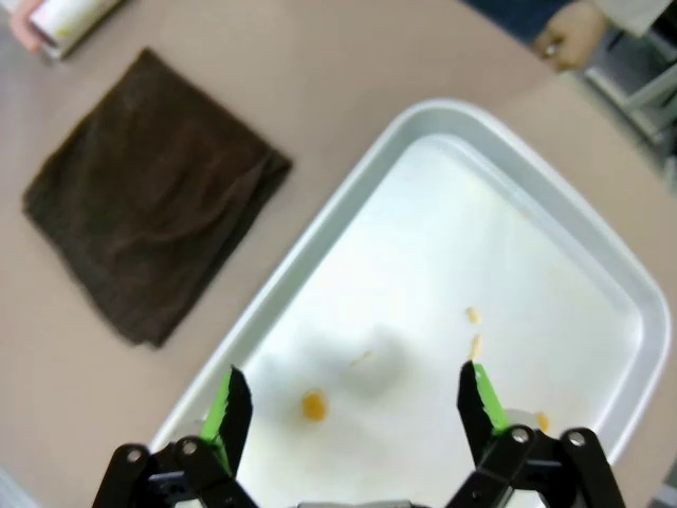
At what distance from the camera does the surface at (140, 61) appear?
About 25.3 cm
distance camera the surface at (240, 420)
About 11.8 cm
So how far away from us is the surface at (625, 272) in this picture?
About 26.2 cm
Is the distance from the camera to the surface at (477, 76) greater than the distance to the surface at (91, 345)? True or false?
True
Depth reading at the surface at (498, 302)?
About 25.7 cm
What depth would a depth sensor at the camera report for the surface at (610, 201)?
About 28.0 cm
